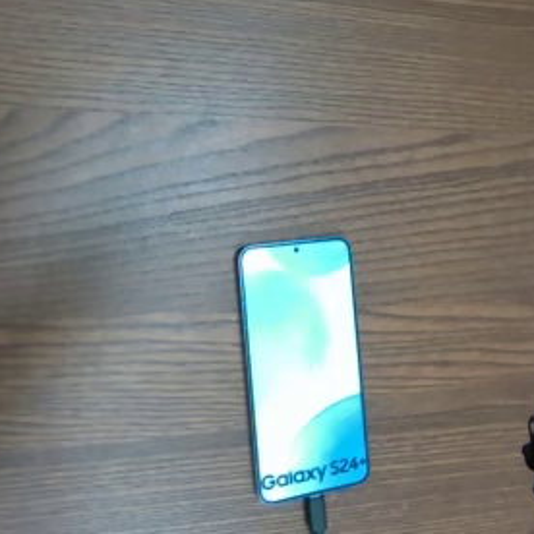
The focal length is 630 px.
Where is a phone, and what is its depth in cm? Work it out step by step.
Position in the image: (296, 281)
Edge pixels: (293, 242), (315, 495)
Size in the image = √((315 - 293)² + (495 - 242)²) = 254 px
True size ≈ 15.8 cm
Depth = focal length × true size / size in the image = 630 × 15.8 / 254 = 39.2 cm
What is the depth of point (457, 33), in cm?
45.5
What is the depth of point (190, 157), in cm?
38.8
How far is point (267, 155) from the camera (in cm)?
40.3
